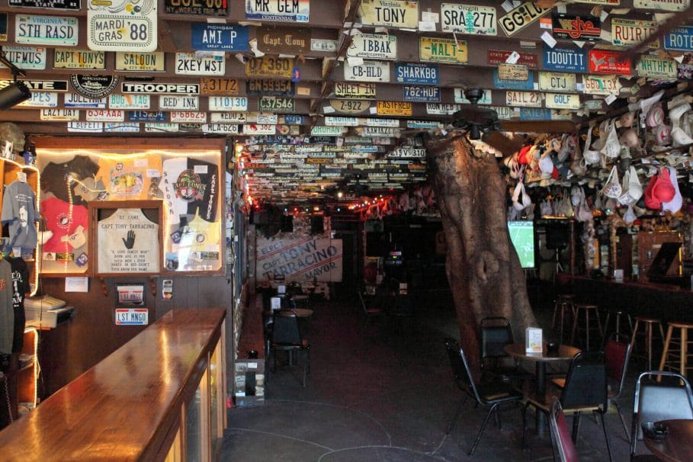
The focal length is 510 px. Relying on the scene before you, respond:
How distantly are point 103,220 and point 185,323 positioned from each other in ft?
6.99

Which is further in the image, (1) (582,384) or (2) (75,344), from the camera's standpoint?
(2) (75,344)

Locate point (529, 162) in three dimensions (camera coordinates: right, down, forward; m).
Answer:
(2.23, -0.83, 6.29)

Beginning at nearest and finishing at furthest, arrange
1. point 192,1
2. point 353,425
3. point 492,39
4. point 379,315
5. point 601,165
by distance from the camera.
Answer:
1. point 192,1
2. point 492,39
3. point 353,425
4. point 601,165
5. point 379,315

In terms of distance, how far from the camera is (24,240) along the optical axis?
454 centimetres

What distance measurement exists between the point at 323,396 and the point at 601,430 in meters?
2.80

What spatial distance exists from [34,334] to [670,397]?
5.29 meters

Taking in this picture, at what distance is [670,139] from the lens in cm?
454

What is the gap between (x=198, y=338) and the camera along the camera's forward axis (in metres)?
2.98

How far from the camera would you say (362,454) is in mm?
4141

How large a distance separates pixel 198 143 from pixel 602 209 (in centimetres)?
716

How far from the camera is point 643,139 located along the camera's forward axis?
4.85m

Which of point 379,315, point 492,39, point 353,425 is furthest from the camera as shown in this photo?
point 379,315

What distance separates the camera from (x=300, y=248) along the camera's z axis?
1645 centimetres

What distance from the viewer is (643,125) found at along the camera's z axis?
15.2 ft

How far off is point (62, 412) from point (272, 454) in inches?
110

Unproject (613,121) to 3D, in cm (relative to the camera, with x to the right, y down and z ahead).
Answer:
(261, -107, 504)

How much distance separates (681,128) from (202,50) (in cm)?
384

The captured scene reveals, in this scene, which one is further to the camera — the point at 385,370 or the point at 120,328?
the point at 385,370

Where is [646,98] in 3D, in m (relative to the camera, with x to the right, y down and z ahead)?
(2.63, -1.16, 4.52)

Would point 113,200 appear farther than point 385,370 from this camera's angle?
No

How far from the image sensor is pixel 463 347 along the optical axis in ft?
21.6

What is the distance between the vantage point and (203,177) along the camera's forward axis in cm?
529
